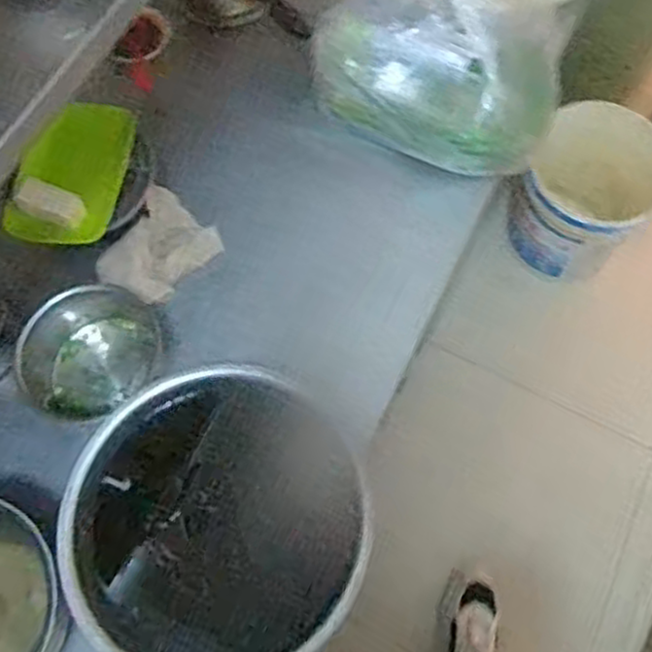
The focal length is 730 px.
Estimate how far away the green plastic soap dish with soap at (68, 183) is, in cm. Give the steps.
Endpoints: (94, 102), (50, 246)
True size ≈ 16.9 cm
Apparent size = sqrt((94 - 50)^2 + (246 - 102)^2) = 151 px
Distance from the camera = focal length * true size / apparent size = 730 * 16.9 / 151 = 81.7 cm
